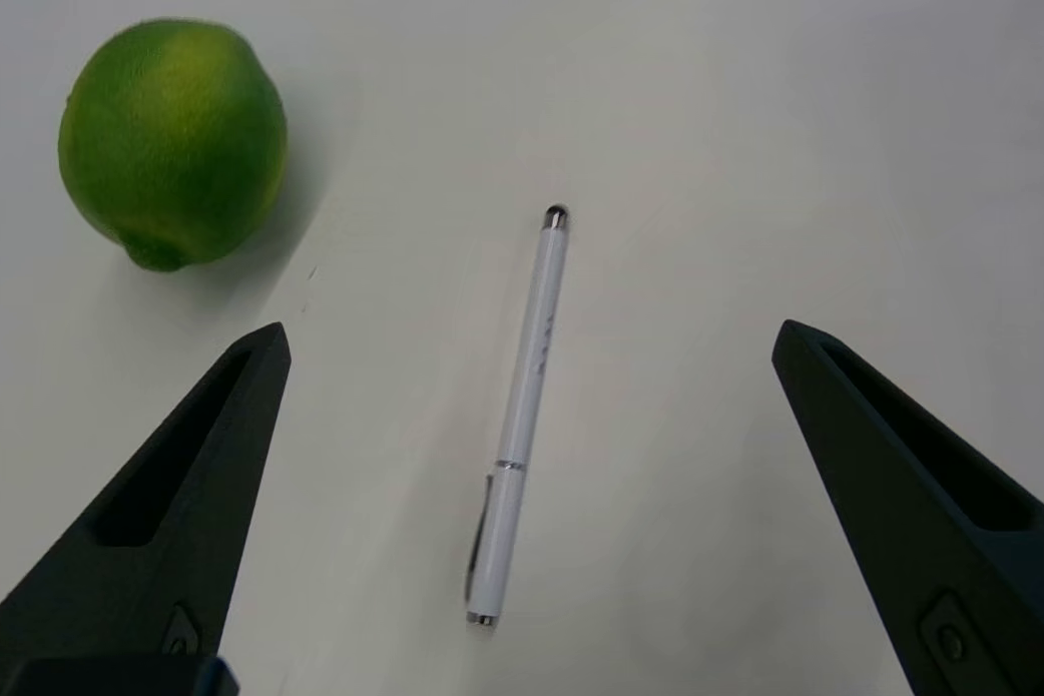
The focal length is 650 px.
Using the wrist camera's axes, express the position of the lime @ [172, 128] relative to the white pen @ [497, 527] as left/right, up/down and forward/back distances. 9.5cm left / 11.9cm up / 1.4cm back
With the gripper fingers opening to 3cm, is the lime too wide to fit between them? yep
